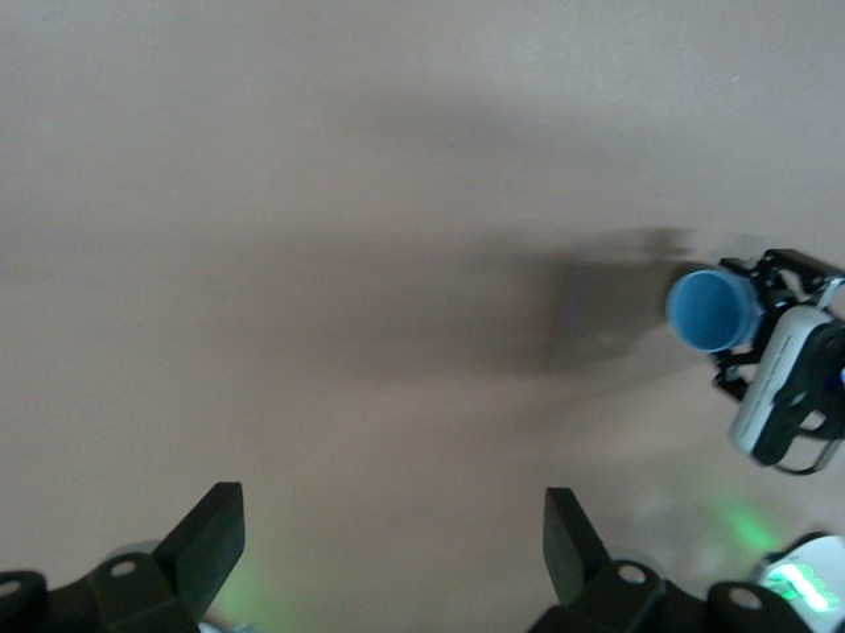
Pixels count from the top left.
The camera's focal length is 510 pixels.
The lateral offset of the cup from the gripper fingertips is 29 centimeters right.
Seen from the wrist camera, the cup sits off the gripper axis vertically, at 4 centimeters up.
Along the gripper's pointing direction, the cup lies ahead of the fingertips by 34 centimeters.
